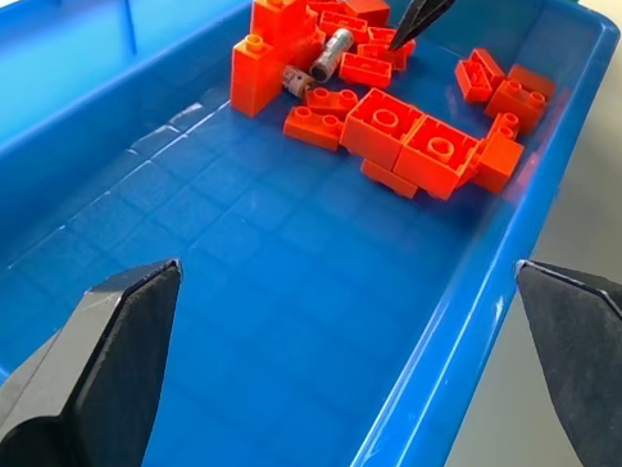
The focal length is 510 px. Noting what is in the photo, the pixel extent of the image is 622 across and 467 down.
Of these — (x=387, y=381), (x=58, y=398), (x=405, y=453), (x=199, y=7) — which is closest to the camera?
(x=58, y=398)

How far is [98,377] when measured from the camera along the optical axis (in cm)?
6.3

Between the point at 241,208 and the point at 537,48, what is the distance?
0.21 m

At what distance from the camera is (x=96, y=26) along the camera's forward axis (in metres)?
0.23

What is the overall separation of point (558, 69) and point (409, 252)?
174mm

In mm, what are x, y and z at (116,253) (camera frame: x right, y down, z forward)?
(-75, 8, 194)

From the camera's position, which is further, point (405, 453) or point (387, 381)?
point (387, 381)

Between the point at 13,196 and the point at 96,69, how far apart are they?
74 millimetres

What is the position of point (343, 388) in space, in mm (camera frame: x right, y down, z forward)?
(11, 54, 176)

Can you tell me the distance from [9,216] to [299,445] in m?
0.14

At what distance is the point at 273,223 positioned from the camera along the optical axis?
0.712 feet

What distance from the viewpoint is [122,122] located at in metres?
0.23

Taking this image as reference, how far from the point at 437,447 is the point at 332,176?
0.481 feet

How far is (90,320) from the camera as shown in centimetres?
7.0

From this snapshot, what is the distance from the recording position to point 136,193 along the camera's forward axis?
0.700ft

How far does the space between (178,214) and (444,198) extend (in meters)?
0.12

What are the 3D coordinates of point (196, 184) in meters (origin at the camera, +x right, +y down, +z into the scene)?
(-0.050, -0.022, 0.223)

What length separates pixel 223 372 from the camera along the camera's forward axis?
0.17 meters

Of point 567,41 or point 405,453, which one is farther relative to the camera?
point 567,41

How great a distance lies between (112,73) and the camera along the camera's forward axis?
24.4cm

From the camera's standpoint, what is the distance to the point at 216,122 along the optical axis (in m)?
0.25

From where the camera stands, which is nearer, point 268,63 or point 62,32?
point 62,32

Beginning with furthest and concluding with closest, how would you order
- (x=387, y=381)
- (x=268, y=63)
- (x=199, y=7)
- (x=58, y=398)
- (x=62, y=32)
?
1. (x=199, y=7)
2. (x=268, y=63)
3. (x=62, y=32)
4. (x=387, y=381)
5. (x=58, y=398)
